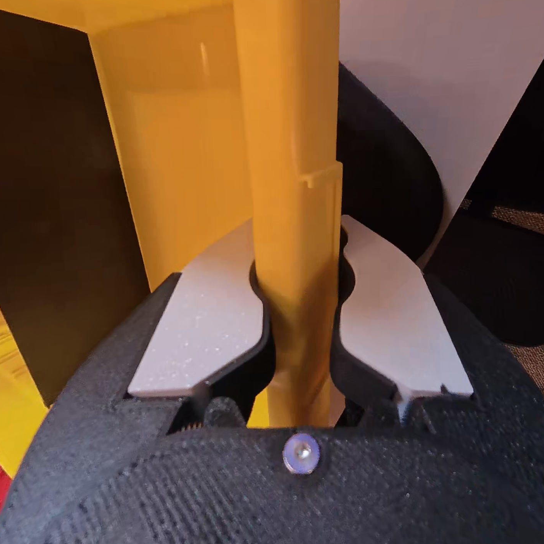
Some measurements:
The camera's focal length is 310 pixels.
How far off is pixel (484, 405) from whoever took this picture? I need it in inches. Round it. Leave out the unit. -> 2
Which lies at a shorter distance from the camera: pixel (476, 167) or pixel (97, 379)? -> pixel (97, 379)
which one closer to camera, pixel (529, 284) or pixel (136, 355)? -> pixel (136, 355)
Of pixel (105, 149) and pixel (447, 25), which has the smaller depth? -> pixel (447, 25)
